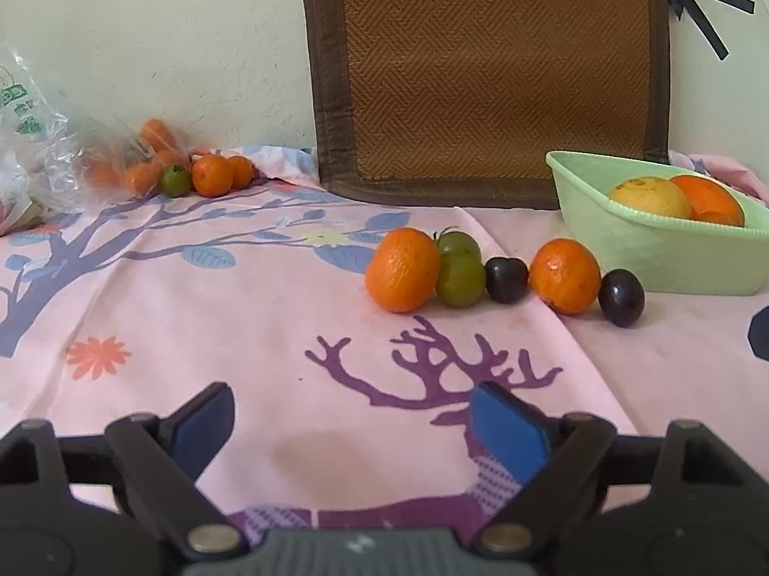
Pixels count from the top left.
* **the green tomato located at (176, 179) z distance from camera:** 411mm.
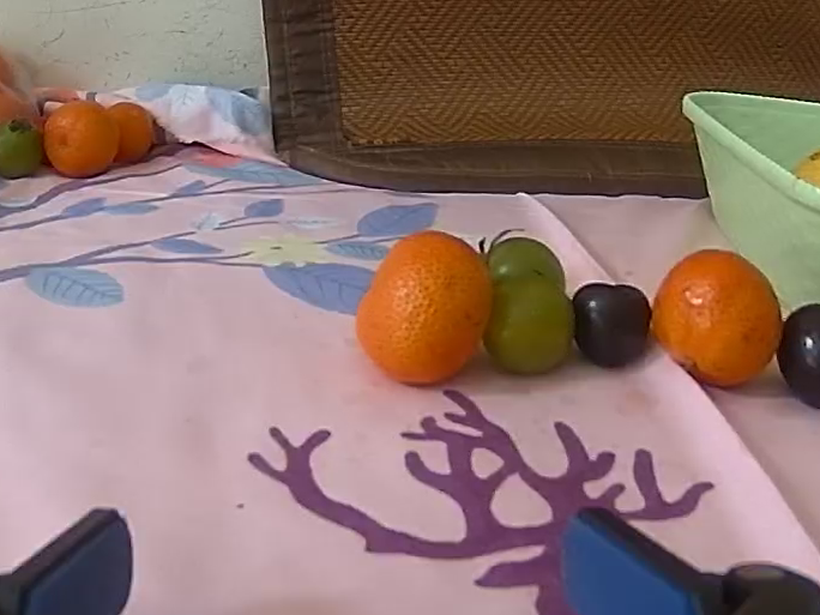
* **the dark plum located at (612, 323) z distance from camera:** 253mm.
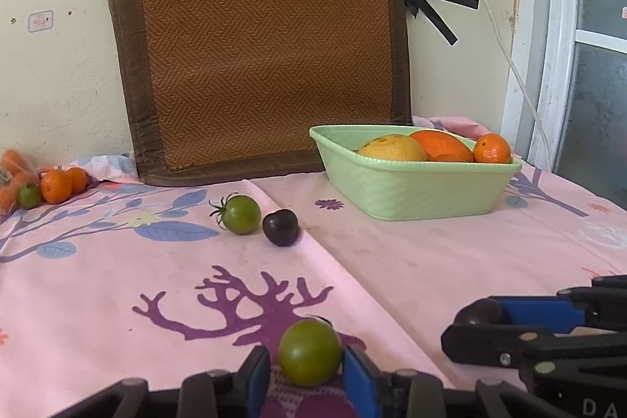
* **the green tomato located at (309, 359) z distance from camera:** 148mm.
